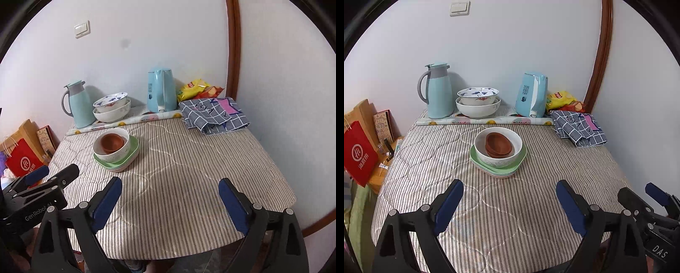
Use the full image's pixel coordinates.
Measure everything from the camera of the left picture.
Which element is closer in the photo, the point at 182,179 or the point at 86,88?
the point at 182,179

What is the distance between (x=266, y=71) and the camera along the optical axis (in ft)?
1.269

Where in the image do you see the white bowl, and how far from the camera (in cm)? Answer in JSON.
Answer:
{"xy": [117, 157], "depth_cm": 32.9}

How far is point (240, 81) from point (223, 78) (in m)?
0.109

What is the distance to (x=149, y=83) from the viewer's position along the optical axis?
1.707 ft

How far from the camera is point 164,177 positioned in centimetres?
34.0

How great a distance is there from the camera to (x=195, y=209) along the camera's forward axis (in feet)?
0.881

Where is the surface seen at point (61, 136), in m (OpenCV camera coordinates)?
(-0.805, -0.050, 0.691)

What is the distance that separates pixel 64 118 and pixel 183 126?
2.502ft

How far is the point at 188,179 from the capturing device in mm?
330

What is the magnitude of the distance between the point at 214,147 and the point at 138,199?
289mm

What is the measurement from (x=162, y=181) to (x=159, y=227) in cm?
12.3

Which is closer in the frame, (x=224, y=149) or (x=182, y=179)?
(x=182, y=179)

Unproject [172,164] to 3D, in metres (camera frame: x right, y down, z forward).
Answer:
(0.006, 0.062, 0.371)

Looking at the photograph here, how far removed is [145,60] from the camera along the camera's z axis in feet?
1.801

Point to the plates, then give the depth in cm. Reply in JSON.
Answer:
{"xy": [134, 148], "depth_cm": 37.7}

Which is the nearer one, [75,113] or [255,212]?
[255,212]

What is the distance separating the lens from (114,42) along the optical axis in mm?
450

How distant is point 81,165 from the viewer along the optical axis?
1.236 feet
